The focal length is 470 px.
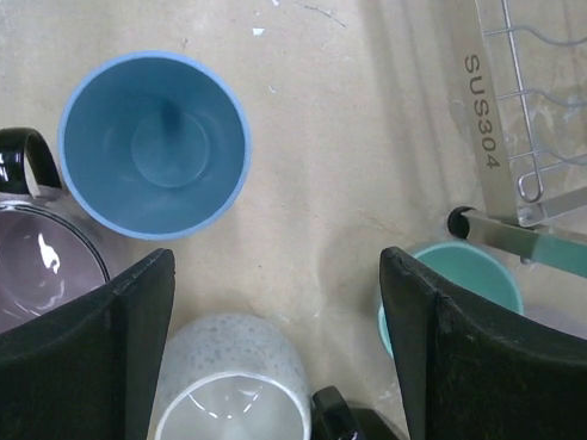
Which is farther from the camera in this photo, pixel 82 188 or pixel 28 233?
pixel 28 233

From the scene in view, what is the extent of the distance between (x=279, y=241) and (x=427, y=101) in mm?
140

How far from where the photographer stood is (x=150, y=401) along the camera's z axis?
0.399 ft

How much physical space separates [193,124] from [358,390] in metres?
0.22

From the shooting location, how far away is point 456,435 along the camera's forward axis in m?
0.09

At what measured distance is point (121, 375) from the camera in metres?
0.10

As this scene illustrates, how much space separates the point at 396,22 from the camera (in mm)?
310

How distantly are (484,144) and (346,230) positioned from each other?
104mm

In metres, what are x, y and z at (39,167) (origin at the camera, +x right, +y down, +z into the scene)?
(-0.128, -0.026, 0.231)

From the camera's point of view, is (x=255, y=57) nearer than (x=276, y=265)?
Yes

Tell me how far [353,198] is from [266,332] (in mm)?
110

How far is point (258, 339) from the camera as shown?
0.847 ft

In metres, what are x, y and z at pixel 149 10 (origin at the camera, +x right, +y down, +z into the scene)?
(-0.088, -0.128, 0.279)

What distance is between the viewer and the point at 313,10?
0.30 m

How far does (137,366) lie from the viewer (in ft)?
0.36

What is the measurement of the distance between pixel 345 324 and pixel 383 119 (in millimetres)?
145

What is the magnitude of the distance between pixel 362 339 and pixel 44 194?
0.23 m

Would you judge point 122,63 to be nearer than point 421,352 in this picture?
No

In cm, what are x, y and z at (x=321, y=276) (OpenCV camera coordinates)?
(1.9, 3.8, 32.5)

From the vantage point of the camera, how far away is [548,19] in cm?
33.2

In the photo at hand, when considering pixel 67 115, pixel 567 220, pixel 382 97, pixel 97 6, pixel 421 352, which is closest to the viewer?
pixel 421 352

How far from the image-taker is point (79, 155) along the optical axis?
0.20 m

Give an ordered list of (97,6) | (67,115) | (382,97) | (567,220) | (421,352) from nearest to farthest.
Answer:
(421,352) → (67,115) → (97,6) → (382,97) → (567,220)
